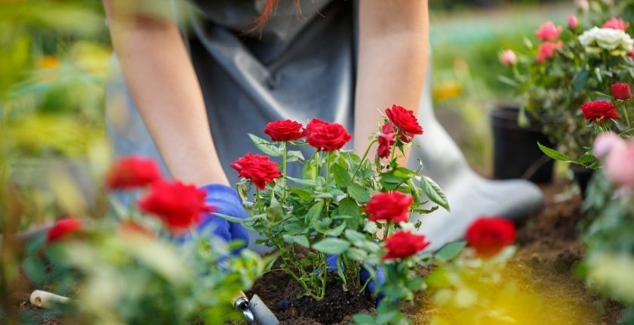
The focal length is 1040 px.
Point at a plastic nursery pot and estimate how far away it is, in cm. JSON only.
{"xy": [518, 147], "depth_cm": 265.4}
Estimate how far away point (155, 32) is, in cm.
194.0
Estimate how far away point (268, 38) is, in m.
2.260
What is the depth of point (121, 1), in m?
1.873
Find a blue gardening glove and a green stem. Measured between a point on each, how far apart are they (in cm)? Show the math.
Blue gardening glove: pixel (226, 208), depth: about 166.8 cm
Green stem: pixel (284, 173), depth: about 158.7 cm
Gap across the image: about 11.1 cm
Depth gap = 166.8 - 158.7 = 8.1 cm
Distance = sqrt(gap across the image^2 + depth gap^2) = sqrt(11.1^2 + 8.1^2) = 13.7 cm
